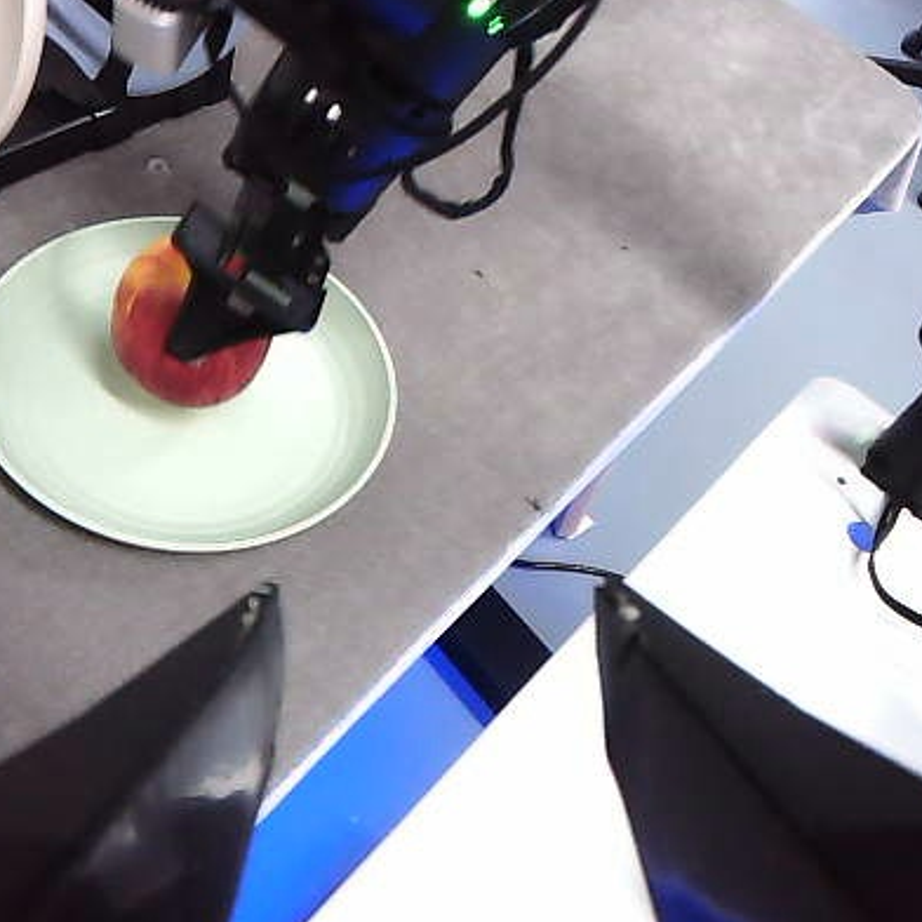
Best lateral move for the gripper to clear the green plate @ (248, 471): right.
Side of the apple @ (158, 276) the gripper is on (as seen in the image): right
